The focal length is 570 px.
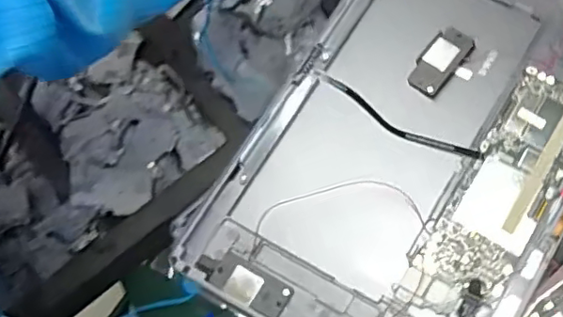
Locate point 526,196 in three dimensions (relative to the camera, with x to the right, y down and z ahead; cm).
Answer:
(12.3, 1.8, 26.6)

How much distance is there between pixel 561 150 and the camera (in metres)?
0.269

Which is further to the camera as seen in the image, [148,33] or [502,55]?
[148,33]

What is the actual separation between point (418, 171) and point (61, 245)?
0.261m

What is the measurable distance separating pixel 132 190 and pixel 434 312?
254mm

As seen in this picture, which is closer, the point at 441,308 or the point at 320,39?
the point at 441,308

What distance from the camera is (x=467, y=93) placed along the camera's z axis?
298 millimetres

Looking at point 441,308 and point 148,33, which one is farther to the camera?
point 148,33

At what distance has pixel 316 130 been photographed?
316 mm

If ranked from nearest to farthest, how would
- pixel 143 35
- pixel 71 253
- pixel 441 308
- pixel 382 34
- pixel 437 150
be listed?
pixel 441 308 < pixel 437 150 < pixel 382 34 < pixel 71 253 < pixel 143 35

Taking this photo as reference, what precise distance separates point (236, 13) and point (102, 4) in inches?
5.18

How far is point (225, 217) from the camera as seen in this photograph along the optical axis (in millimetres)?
310

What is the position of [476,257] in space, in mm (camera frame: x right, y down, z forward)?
(95, 48, 263)

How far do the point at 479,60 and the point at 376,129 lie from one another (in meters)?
0.069

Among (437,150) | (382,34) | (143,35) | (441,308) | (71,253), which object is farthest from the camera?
(143,35)

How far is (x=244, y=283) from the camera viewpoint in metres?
0.292

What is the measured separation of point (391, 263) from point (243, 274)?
0.075 m

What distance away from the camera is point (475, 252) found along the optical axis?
0.264m

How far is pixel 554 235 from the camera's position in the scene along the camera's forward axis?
0.827 ft

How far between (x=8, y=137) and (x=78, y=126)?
0.052 metres

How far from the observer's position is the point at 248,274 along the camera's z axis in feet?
0.964

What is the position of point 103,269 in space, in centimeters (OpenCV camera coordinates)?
(-11.6, 7.8, 42.8)

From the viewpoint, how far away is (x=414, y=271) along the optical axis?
271 mm
